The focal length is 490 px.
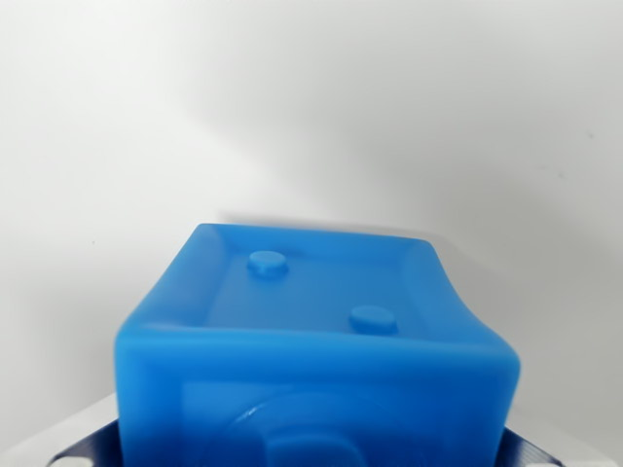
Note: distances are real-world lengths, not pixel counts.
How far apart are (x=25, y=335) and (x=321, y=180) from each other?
89 millimetres

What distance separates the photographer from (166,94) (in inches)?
4.50

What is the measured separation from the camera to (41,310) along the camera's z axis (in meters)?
0.130

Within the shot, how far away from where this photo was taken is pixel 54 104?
0.115m

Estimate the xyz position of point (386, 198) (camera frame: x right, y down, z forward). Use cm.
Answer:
(1.7, -0.9, 12.2)

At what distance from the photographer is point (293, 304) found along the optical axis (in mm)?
81

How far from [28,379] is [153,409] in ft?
0.283

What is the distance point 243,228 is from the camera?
0.354 feet

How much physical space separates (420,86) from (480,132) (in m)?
0.018

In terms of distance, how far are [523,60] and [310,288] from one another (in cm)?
7.3

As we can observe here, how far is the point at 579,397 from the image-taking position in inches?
5.47

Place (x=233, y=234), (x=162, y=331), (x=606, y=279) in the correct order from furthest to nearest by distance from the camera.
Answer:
(x=606, y=279) > (x=233, y=234) > (x=162, y=331)

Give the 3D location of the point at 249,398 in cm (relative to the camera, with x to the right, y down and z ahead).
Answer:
(-1.0, 2.3, 7.1)

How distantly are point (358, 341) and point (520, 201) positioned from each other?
73mm

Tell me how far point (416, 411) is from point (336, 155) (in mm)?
65

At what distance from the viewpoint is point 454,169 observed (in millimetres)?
120

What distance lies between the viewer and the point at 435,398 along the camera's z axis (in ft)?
0.237

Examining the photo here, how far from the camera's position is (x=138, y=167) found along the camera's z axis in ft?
0.391

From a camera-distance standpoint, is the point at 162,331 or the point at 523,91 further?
the point at 523,91

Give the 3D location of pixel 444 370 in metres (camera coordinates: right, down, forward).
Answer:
(0.018, 0.019, 0.070)

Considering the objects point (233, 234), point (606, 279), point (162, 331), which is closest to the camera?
point (162, 331)

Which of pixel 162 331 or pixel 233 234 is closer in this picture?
pixel 162 331

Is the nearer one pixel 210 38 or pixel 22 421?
pixel 210 38
